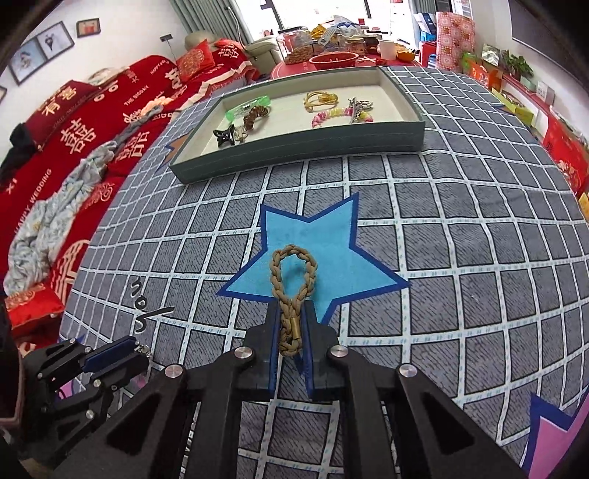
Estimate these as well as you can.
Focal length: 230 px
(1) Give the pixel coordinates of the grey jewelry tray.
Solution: x=295, y=142
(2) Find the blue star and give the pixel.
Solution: x=313, y=240
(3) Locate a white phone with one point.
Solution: I don't see the white phone anywhere in the frame.
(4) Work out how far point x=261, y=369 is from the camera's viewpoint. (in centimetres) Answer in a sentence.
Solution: Along the camera's viewing axis, point x=261, y=369 is 7.4 centimetres out.
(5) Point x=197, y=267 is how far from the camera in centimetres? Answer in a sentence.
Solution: In this image, the depth of point x=197, y=267 is roughly 18.9 centimetres.
